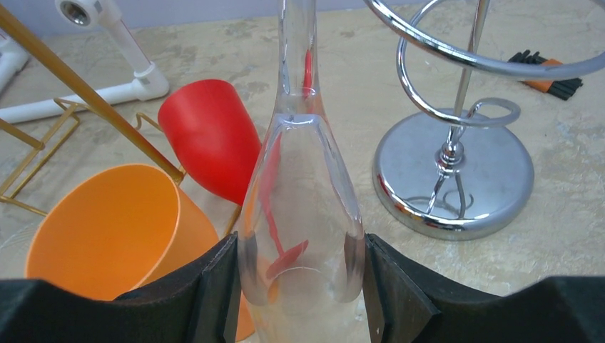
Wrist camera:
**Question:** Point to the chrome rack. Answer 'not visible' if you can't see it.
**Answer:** (493, 164)

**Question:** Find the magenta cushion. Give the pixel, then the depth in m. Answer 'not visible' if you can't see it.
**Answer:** not visible

